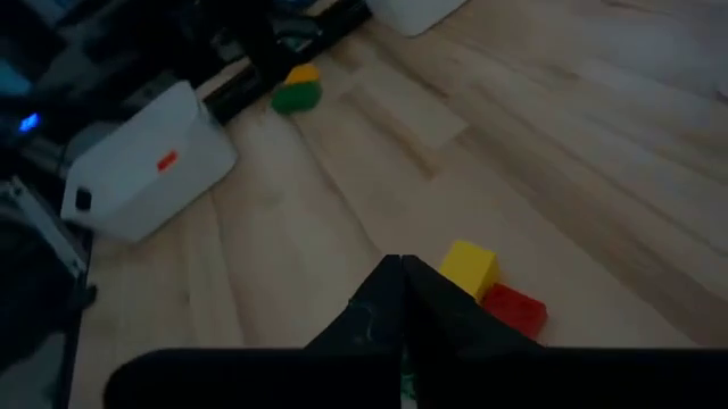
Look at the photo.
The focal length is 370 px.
Looking at this photo, is the spot at pixel (554,50) or the spot at pixel (600,233) farther from where the picture was taken? Answer in a sentence.
The spot at pixel (554,50) is the farther one.
From where this photo was taken, how far away is the spot at pixel (116,149)? Tell me briefly.
518 millimeters from the camera.
Find the distance between the spot at pixel (87,236) and the spot at pixel (120,352). Answer in a sentence.
It comes to 240 millimeters.
Report the depth value at the spot at pixel (284,283). Tell me briefly.
Maybe 329 millimeters.
Hey, which is nearer the camera, the spot at pixel (87,236) or the spot at pixel (120,352)? Tell me briefly.
Should be the spot at pixel (120,352).
how far the spot at pixel (284,283) from the spot at pixel (554,50)
Tell me briefly.
Roughly 336 millimeters.
What is the distance between the camera and the spot at pixel (291,23)? Tell me briefly.
Maybe 558 millimeters.
